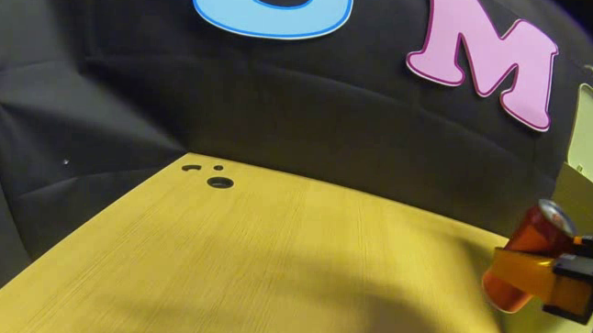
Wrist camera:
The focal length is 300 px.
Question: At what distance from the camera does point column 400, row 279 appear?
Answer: ~41.8cm.

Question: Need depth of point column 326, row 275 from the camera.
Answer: ~39.3cm.

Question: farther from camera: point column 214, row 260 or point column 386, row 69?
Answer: Point column 386, row 69.

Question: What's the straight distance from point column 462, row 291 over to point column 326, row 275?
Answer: ~25.8cm.

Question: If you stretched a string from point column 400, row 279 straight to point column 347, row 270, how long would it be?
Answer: ~9.3cm.

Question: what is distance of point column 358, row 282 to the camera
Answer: ~39.3cm.

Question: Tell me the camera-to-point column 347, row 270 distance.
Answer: ~41.6cm.

